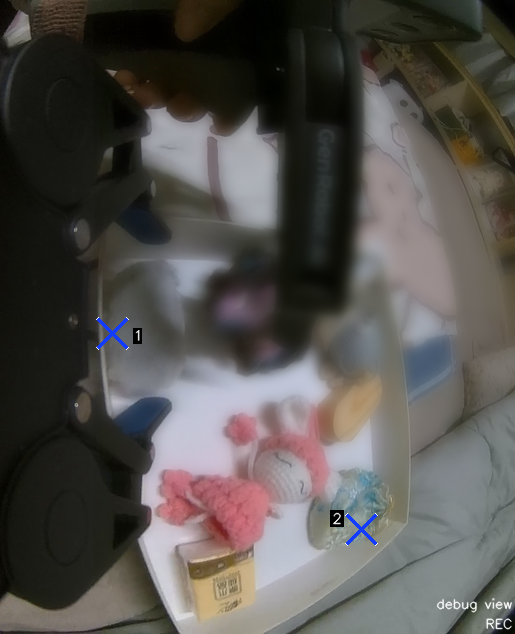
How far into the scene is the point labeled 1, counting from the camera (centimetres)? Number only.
16.7
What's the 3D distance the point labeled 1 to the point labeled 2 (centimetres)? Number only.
28.5
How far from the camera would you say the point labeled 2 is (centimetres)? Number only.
22.1
